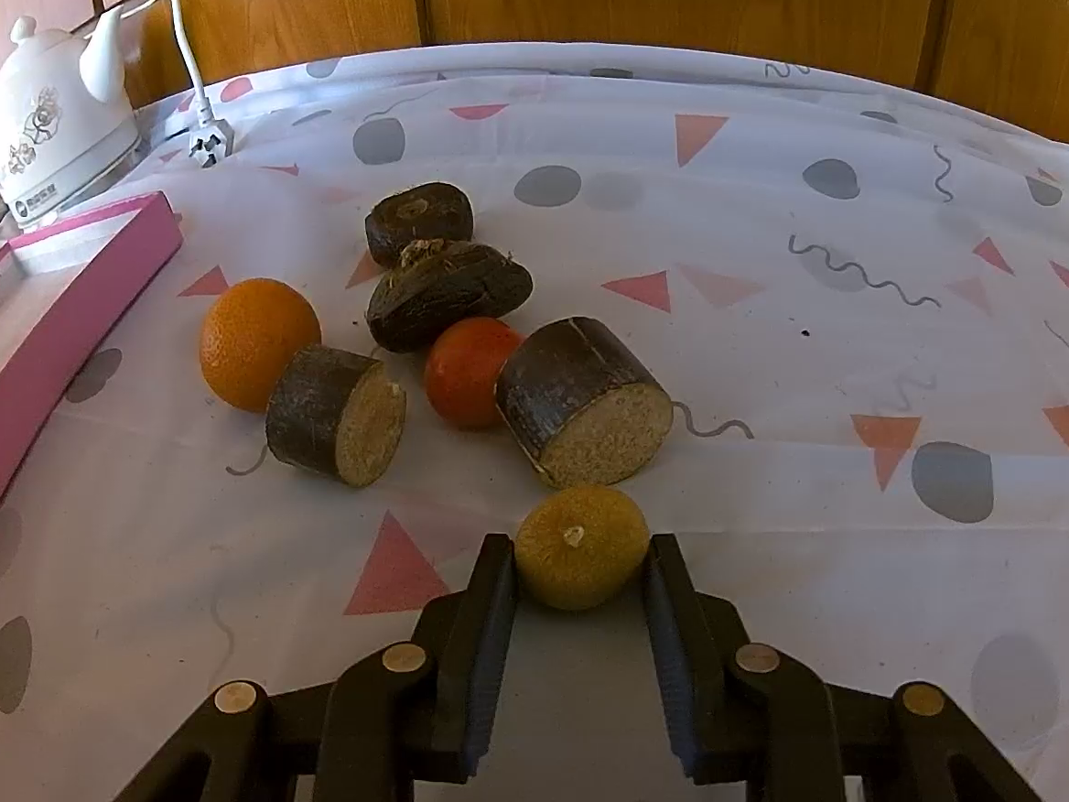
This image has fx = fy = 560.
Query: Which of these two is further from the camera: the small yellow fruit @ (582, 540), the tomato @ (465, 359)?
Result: The tomato
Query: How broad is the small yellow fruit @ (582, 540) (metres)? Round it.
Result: 0.03 metres
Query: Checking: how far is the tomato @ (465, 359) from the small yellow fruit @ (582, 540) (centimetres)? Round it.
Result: 6 centimetres
